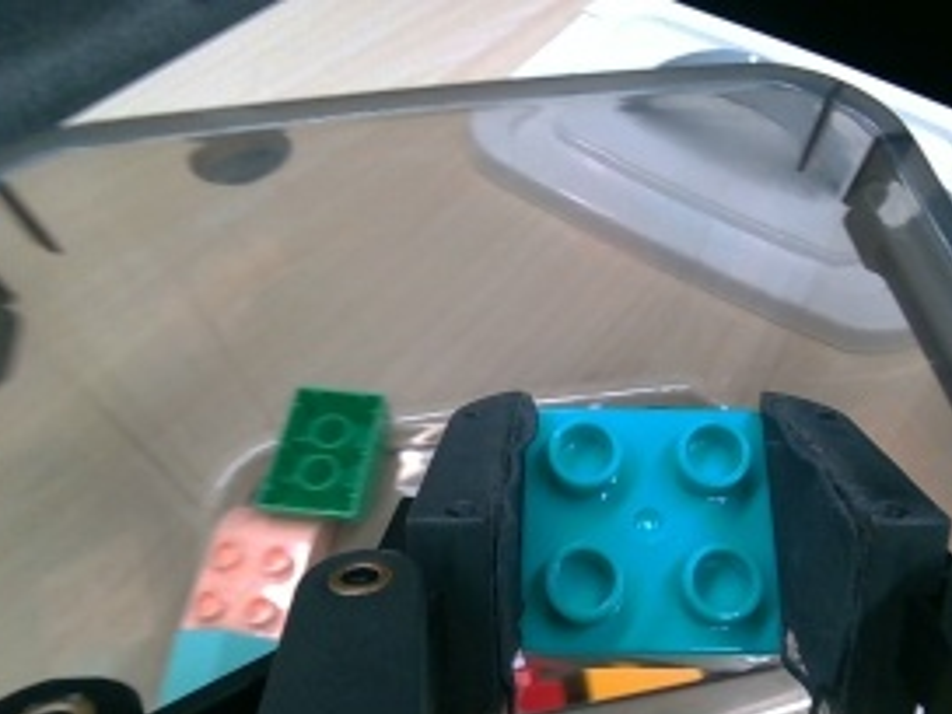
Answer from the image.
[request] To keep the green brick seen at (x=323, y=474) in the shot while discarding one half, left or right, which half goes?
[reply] right
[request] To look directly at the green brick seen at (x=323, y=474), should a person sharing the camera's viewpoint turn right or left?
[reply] left
